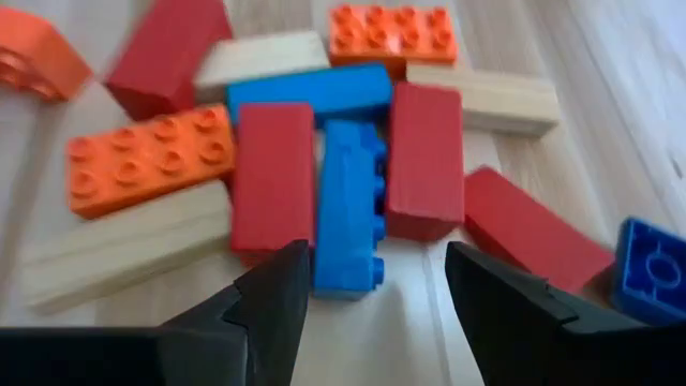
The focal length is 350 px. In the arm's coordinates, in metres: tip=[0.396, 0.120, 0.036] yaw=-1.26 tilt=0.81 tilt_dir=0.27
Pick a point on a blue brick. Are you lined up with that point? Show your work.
Blue brick: pixel (351, 204)
Where the gripper would land, going straight down: (378, 261)
Offset right in the picture ≈ -0.009 m
Offset up in the picture ≈ 0.021 m
Picture right, in the arm's axes = (cos(yaw), sin(yaw)) = (cos(-1.26), sin(-1.26)) = (0.306, -0.952)
Picture up, in the arm's axes = (-sin(yaw), cos(yaw)) = (0.952, 0.306)
Move = offset right · picture right + offset up · picture up = -0.009 · (0.306, -0.952) + 0.021 · (0.952, 0.306) = (0.017, 0.015) m
Target = tip + move = (0.396, 0.120) + (0.017, 0.015) = (0.413, 0.135) m
Length of the move = √(0.017² + 0.015²) = 0.023 m
Lined up (within 0.02 m)? 0.023 ≥ 0.02, so no
